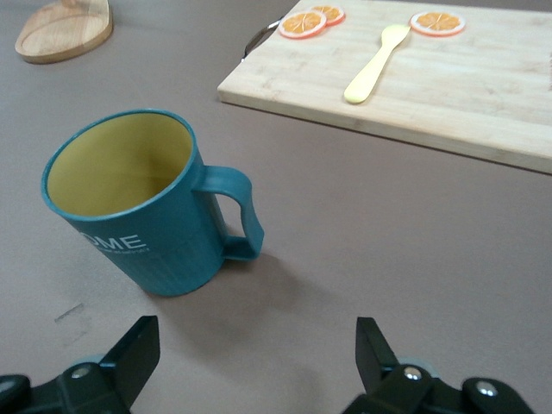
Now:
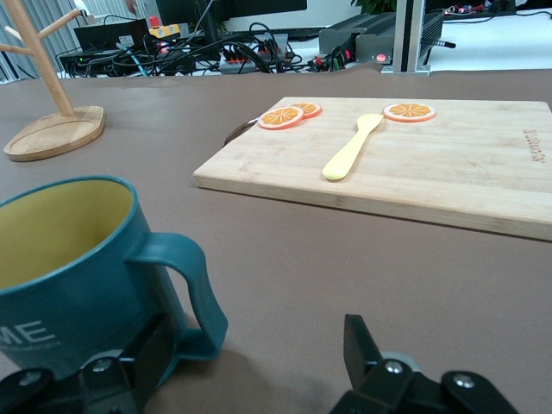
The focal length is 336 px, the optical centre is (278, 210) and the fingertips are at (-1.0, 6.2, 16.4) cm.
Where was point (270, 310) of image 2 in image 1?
[295, 223]
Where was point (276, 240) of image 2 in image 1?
[299, 159]
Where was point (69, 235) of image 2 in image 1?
[129, 160]
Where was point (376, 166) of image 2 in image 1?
[396, 88]
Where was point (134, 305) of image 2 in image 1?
[197, 222]
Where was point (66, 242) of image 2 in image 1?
[127, 166]
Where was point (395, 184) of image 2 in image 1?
[412, 110]
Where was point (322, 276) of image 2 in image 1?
[339, 195]
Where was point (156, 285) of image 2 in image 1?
[211, 206]
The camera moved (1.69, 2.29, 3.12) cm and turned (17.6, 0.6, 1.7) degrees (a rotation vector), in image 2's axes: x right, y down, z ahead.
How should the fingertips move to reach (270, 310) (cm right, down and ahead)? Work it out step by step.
Match in image 1: (295, 223)
Lens distortion: small
Corrected for the turn = (295, 223) rotated by (-17.6, -0.6, -1.7) degrees = (294, 331)
Shift in x = 294 - 270 = 24 px
Pixels from centre = 294 - 278 = 16 px
Depth = (focal length · move right - pixels from centre · move ahead) / shift = (336 · 1.69 - 16 · 3.12) / 24 = (567.84 - 49.92) / 24 = 517.92 / 24 = 21.6 cm
Right of the camera = (x - centre x) · depth / focal length = (270 - 278) · 21.6 / 336 = -0.5 cm
Down from the camera = (y - centre y) · depth / focal length = (310 - 210) · 21.6 / 336 = 6.4 cm
Offset = (right, down, depth) - fingertips = (-0.5, 6.4, 21.6) - (-1.0, 6.2, 16.4) = (0.5, 0.2, 5.2) cm
Would the fingertips close on that exact spot? no
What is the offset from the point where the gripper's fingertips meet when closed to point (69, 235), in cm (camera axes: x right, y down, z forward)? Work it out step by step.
Match in image 1: (129, 160)
Lens distortion: small
Corrected for the turn = (129, 160) rotated by (-17.6, -0.6, -1.7) degrees = (124, 269)
Shift in x = 124 - 69 = 55 px
Pixels from centre = 124 - 278 = -154 px
Depth = (focal length · move right - pixels from centre · move ahead) / shift = (336 · 1.69 - (-154) · 3.12) / 55 = (567.84 - (-480.48)) / 55 = 1048.32 / 55 = 19.1 cm
Right of the camera = (x - centre x) · depth / focal length = (69 - 278) · 19.1 / 336 = -11.9 cm
Down from the camera = (y - centre y) · depth / focal length = (235 - 210) · 19.1 / 336 = 1.4 cm
Offset = (right, down, depth) - fingertips = (-11.9, 1.4, 19.1) - (-1.0, 6.2, 16.4) = (-10.9, -4.8, 2.7) cm
Would the fingertips close on that exact spot? no
